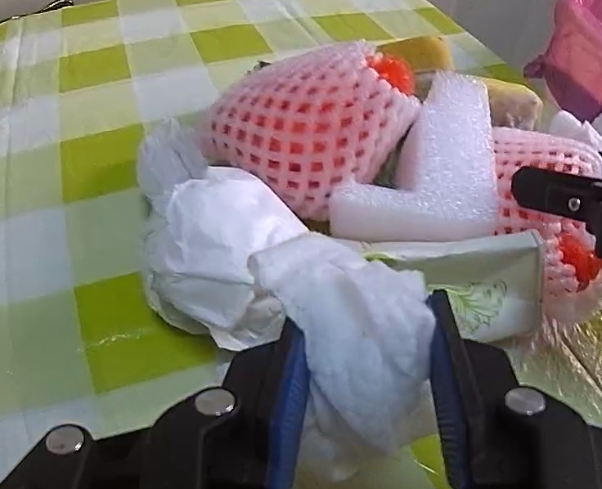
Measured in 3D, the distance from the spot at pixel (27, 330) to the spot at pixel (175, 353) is 7.4 cm.
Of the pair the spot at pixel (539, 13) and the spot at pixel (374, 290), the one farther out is the spot at pixel (539, 13).
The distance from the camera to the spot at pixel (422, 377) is 10.8 cm.
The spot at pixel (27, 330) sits 21.2 cm from the camera.
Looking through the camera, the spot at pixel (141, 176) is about 24.2 cm away.
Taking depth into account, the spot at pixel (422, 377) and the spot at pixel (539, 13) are 81.2 cm apart.
